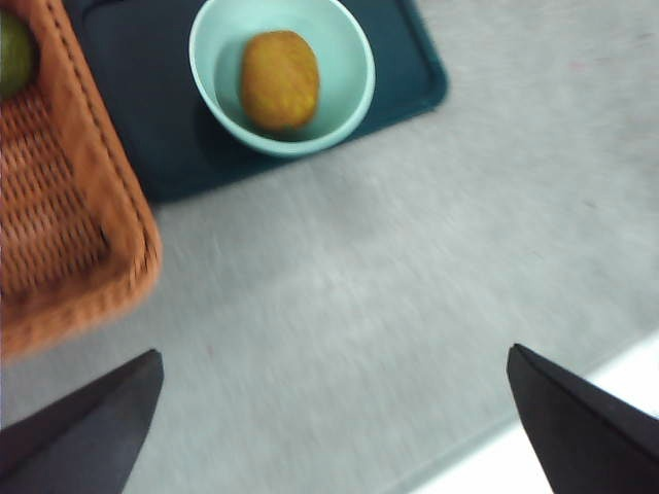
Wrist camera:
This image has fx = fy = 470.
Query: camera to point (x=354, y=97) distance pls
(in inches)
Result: 13.2 inches
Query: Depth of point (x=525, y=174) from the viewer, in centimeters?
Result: 40.9 centimeters
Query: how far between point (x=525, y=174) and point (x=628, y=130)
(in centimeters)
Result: 12.6 centimeters
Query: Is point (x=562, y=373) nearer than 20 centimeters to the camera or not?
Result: Yes
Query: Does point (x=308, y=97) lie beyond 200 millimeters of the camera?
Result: Yes
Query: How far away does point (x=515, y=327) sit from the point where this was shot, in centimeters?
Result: 38.4 centimeters
